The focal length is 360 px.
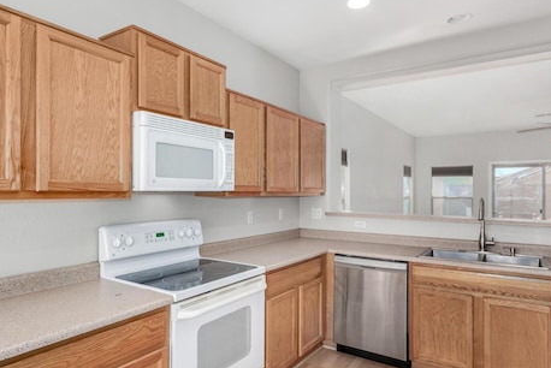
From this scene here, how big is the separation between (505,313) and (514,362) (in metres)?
0.33

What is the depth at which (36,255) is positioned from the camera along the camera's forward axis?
1720mm

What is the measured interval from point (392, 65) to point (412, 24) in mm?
525

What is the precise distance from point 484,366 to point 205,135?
8.04 ft

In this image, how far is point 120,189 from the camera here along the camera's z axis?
1.75 meters

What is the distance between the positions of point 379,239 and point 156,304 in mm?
2440

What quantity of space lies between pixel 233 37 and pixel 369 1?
1128 millimetres

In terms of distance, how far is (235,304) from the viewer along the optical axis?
6.60ft

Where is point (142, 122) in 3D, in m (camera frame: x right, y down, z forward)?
(-0.67, -0.31, 1.80)

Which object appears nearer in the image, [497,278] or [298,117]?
[497,278]

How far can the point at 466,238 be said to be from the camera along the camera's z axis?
307 cm

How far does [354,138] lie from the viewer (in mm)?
4776

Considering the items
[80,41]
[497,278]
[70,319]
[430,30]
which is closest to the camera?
[70,319]

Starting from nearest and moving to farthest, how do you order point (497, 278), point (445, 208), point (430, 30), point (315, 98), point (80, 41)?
point (80, 41) < point (497, 278) < point (430, 30) < point (315, 98) < point (445, 208)

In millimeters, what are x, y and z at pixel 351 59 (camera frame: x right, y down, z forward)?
(750, -1219, 3596)

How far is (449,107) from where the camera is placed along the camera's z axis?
16.7ft

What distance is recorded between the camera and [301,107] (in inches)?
154

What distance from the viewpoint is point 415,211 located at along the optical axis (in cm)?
663

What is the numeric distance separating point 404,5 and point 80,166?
7.79 feet

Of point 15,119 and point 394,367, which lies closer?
point 15,119

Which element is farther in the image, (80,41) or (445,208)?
(445,208)

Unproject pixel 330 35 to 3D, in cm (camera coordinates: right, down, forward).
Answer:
(46, -126, 311)

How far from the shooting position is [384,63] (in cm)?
344
